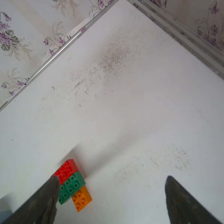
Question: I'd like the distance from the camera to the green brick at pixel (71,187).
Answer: approximately 0.272 m

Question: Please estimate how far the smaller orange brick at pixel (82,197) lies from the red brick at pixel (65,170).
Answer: approximately 0.066 m

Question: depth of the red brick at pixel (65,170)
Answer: approximately 0.288 m

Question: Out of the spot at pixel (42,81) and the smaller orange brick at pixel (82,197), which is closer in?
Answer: the smaller orange brick at pixel (82,197)

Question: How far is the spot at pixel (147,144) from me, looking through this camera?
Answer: approximately 0.280 m

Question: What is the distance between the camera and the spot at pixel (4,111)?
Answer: approximately 0.484 m

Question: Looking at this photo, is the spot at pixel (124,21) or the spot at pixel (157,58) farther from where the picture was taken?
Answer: the spot at pixel (124,21)

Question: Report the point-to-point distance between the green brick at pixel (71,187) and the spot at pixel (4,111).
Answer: approximately 0.427 m

